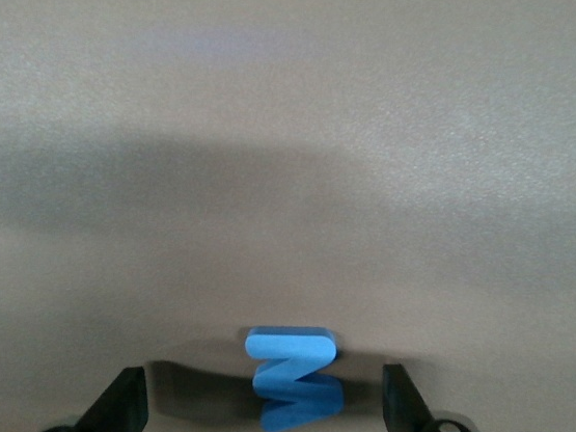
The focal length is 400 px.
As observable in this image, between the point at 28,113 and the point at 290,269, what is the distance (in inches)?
4.20

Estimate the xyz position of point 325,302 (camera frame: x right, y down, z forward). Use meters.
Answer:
(0.014, 0.032, 0.145)

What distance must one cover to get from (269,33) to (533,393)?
0.162m

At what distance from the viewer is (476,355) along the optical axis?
14.6 cm

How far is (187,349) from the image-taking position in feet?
0.487

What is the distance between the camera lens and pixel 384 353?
0.482 feet

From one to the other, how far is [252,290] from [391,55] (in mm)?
95

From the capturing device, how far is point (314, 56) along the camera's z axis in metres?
0.136

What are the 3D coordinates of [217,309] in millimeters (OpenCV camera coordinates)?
(-26, 34, 146)

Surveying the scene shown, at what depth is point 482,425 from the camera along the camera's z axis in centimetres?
14.9

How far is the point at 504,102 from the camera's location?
136mm

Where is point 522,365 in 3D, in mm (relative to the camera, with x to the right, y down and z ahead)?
(87, 55, 146)

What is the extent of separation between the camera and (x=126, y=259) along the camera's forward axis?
5.71 inches

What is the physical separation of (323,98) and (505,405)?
132 mm

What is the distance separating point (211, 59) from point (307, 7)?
37 mm

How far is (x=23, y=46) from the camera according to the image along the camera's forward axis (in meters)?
0.138

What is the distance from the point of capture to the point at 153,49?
0.450 ft

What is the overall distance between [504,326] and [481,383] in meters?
0.024
